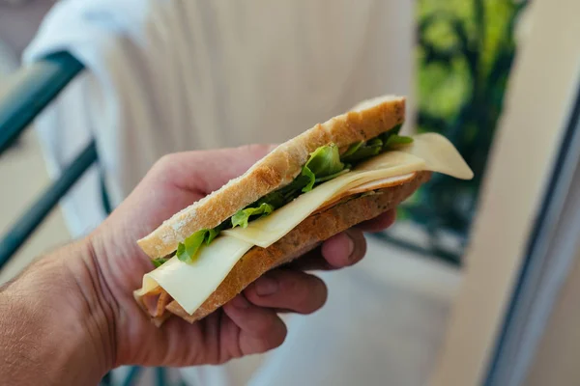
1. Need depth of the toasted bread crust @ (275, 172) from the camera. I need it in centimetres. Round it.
around 29 cm
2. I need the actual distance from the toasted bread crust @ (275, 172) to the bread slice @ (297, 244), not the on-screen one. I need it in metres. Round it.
around 0.03 m
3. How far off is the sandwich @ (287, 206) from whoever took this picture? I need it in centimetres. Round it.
around 30 cm
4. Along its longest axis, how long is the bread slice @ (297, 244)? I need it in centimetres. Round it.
around 12 cm
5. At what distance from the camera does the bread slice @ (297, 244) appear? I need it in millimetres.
around 304 mm
